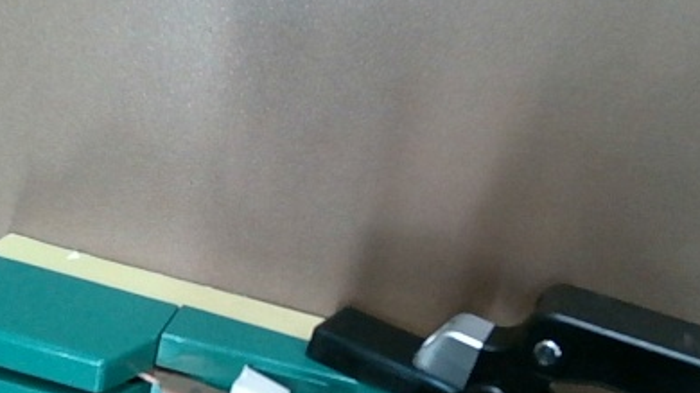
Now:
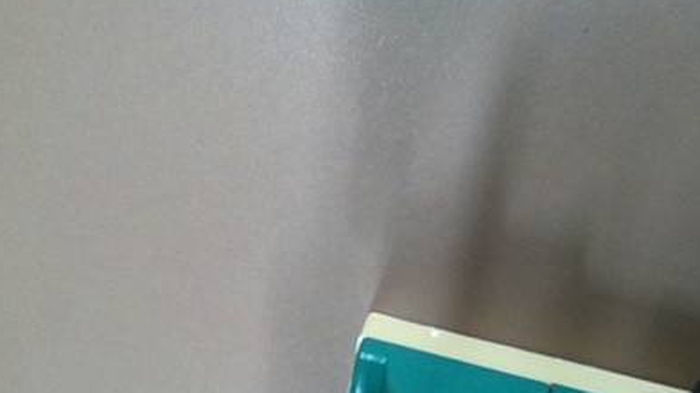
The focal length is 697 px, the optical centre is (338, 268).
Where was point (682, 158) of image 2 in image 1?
[310, 67]
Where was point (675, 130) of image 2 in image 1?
[301, 35]
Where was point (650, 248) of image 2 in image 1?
[288, 165]
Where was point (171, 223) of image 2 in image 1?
out of view
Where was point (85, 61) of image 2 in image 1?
out of view
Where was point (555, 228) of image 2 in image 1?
[192, 141]
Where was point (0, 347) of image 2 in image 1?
out of view
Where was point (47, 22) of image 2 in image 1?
out of view
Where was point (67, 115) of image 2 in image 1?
out of view
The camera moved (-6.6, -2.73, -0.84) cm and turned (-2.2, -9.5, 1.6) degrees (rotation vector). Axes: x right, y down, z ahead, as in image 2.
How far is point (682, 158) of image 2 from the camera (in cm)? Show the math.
Same point in image 1: (310, 67)
Lens distortion: small
Corrected for the turn = (310, 67) rotated by (2.2, 9.5, -1.6) degrees = (420, 35)
Shift in x = 420 - 682 = -262 px
Pixels from centre = 420 - 338 = 82 px
Depth = (focal length × move right - pixels from centre × move ahead) / shift = (697 × (-6.6) - 82 × (-0.84)) / (-262) = (-4600.2 - (-68.88)) / (-262) = -4531.32 / (-262) = 17.3 cm
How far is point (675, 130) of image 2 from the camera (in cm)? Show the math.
Same point in image 1: (301, 35)
Lens distortion: small
Corrected for the turn = (301, 35) rotated by (2.2, 9.5, -1.6) degrees = (410, 3)
Shift in x = 410 - 675 = -265 px
Pixels from centre = 410 - 338 = 72 px
Depth = (focal length × move right - pixels from centre × move ahead) / shift = (697 × (-6.6) - 72 × (-0.84)) / (-265) = (-4600.2 - (-60.48)) / (-265) = -4539.72 / (-265) = 17.1 cm
